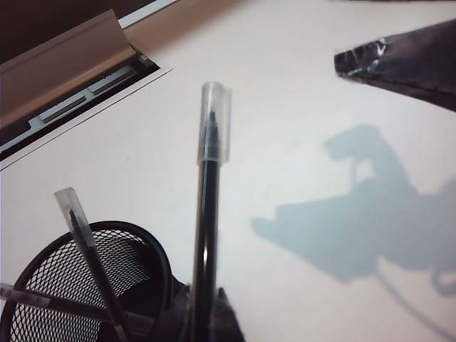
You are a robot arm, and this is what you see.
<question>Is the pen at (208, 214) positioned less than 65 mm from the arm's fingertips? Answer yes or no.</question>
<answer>Yes.</answer>
